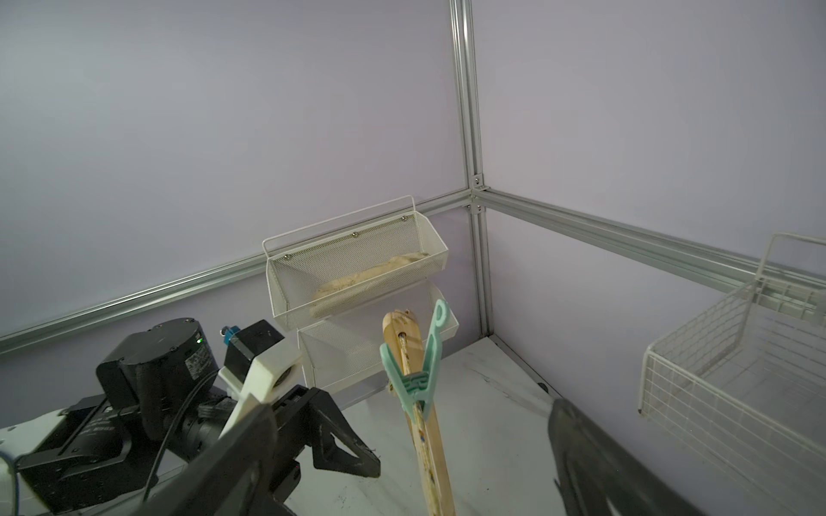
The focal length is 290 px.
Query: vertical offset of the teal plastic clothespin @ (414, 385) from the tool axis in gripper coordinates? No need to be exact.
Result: 5 cm down
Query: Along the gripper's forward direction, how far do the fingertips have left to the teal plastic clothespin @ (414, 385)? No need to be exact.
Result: 6 cm
